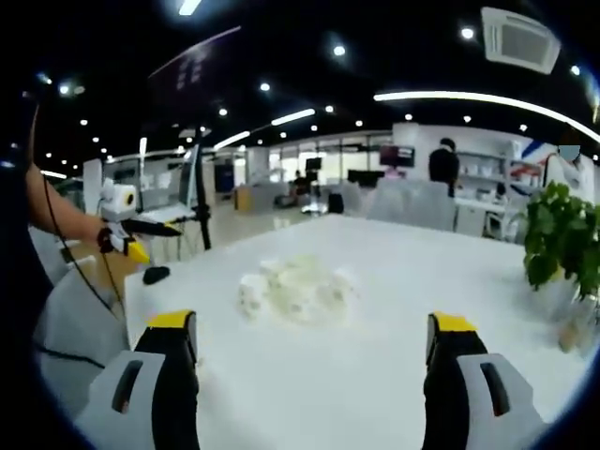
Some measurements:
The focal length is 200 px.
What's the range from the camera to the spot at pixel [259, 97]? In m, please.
about 3.306 meters
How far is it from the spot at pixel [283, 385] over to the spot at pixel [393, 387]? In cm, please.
about 14.8 centimeters
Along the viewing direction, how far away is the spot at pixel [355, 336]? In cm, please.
about 29.7 centimeters
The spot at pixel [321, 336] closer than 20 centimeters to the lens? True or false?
false
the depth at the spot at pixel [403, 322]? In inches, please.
about 12.3 inches
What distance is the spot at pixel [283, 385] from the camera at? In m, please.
about 0.203 meters
